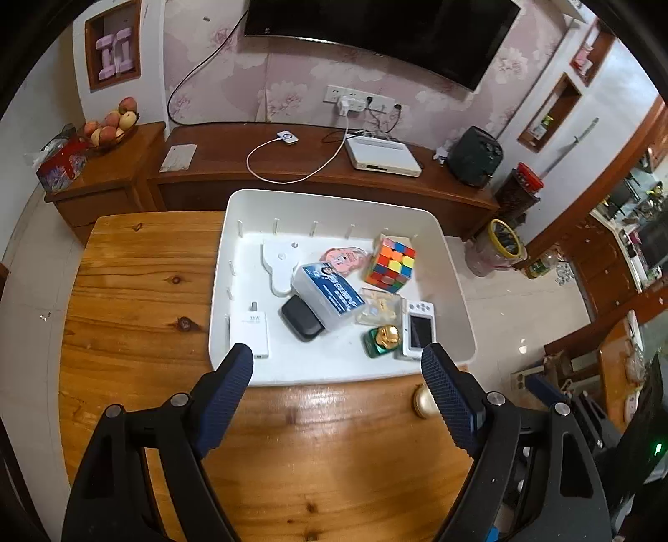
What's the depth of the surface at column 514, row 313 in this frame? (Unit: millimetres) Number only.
1336
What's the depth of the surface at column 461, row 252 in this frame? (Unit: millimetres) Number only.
1445
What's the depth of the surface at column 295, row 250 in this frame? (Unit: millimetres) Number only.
357
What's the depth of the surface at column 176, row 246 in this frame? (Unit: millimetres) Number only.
332
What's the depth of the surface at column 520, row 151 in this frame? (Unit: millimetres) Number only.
1137
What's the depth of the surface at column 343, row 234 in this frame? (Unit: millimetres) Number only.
404
